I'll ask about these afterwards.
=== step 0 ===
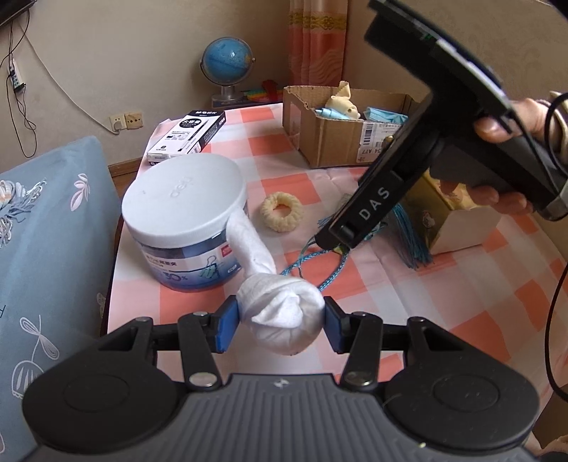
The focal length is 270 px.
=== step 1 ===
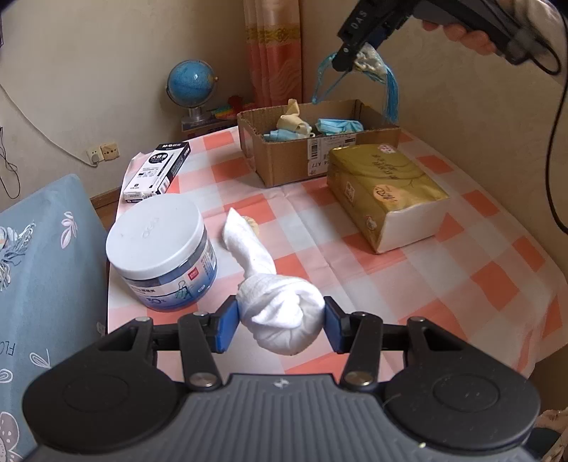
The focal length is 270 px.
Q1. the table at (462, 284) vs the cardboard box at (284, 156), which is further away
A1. cardboard box

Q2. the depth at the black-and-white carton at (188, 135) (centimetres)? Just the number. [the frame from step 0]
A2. 35.0

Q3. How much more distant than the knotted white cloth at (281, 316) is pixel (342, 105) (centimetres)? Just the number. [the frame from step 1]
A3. 31.7

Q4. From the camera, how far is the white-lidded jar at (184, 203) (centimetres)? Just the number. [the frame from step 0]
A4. 17.4

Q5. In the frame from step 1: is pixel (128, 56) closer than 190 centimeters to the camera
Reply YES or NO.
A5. YES

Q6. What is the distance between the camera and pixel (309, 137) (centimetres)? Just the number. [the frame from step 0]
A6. 29.9

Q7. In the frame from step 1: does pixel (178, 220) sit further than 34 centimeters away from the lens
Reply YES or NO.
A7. NO

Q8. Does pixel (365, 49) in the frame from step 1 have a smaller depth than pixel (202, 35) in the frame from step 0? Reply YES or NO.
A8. YES

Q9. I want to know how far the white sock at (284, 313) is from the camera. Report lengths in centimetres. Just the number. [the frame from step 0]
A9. 12.4

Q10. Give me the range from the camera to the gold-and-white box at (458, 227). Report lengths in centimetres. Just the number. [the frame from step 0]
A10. 20.7

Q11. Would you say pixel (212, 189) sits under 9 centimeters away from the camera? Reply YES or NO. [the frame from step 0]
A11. NO

